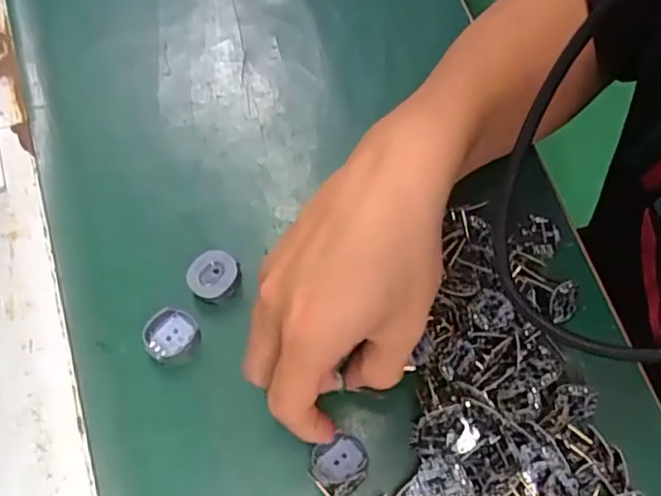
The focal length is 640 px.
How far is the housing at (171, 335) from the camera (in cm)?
34.6
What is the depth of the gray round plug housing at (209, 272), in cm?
35.6
